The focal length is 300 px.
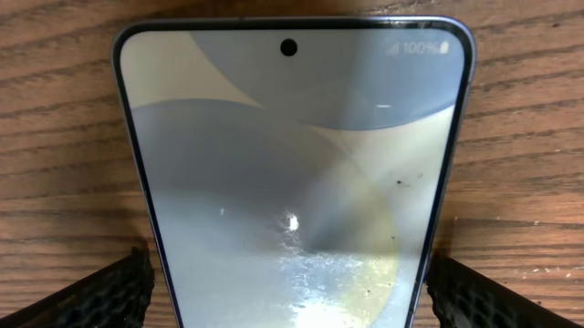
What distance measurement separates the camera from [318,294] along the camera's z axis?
9.0cm

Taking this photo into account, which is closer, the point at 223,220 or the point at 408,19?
the point at 408,19

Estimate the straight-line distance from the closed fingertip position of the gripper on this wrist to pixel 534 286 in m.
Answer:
0.082

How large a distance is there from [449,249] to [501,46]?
0.059 m

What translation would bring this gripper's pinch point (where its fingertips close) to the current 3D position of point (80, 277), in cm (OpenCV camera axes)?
(-7.0, 0.4, 0.3)

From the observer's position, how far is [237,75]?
6.4cm

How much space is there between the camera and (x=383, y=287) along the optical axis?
0.088 metres

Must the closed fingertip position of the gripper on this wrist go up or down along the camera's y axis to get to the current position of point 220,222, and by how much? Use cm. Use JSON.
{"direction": "up", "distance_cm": 1.8}

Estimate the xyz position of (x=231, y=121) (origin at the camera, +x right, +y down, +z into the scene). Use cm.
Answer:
(-1.4, -1.0, 6.8)

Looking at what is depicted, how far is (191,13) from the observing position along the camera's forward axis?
0.211ft

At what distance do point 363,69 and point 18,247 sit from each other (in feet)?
0.383

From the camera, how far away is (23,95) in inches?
2.87

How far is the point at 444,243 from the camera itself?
91 millimetres

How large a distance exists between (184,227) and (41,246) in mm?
52

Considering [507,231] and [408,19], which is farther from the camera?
[507,231]

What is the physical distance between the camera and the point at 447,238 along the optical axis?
0.293 feet

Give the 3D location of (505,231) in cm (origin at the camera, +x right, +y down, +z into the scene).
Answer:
(6.4, 2.0, 8.8)

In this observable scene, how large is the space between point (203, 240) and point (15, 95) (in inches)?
2.34

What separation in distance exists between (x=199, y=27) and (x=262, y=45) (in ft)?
0.044

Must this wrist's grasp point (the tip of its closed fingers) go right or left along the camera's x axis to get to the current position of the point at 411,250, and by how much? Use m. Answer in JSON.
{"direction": "right", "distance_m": 0.034}

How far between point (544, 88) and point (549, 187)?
0.029 metres

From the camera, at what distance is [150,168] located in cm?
7.5

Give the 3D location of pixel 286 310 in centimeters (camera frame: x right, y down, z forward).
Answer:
(-0.2, 4.6, 9.3)

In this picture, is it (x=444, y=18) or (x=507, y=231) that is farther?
(x=507, y=231)

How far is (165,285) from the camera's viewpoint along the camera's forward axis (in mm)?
100
